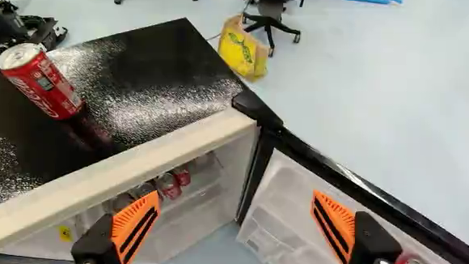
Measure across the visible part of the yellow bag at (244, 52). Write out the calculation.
True span ≈ 50.1 cm
Opposite edges: (223, 26), (263, 75)
Span in the image = sqrt((263 - 223)^2 + (75 - 26)^2) = 63 px
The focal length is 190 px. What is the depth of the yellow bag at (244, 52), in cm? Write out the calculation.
Depth = focal length * true span / span in the image = 190 * 50.1 / 63 = 151.1 cm
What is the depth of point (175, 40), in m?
0.454
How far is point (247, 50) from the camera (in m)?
1.488
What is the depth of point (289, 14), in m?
2.203
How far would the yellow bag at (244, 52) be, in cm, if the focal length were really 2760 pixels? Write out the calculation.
Depth = focal length * true span / span in the image = 2760 * 50.1 / 63 = 2194.9 cm
